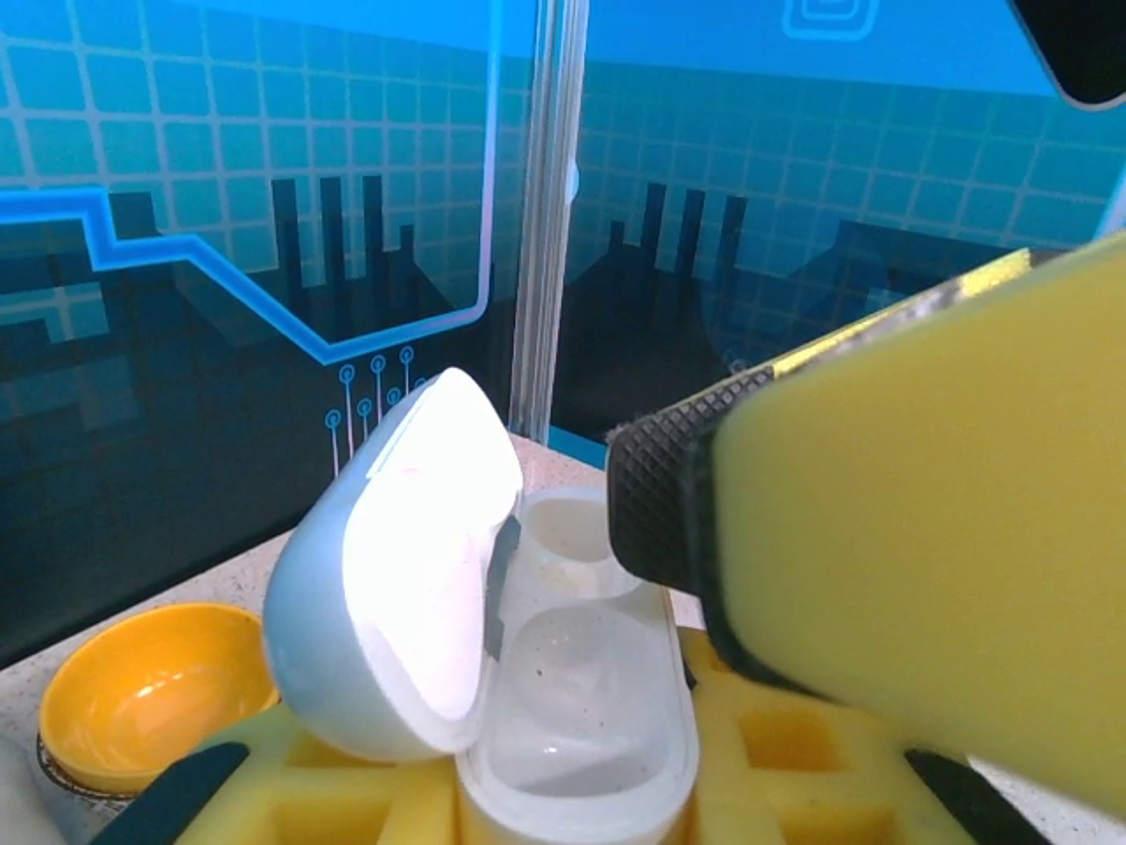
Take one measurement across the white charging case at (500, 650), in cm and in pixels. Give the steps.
Real size ≈ 4.0 cm
Opposite edges: (323, 497), (683, 807)
Size in pixels = √((683 - 323)² + (807 - 497)²) = 475 px
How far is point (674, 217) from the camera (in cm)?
69.2
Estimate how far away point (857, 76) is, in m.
0.565
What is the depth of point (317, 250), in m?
0.555
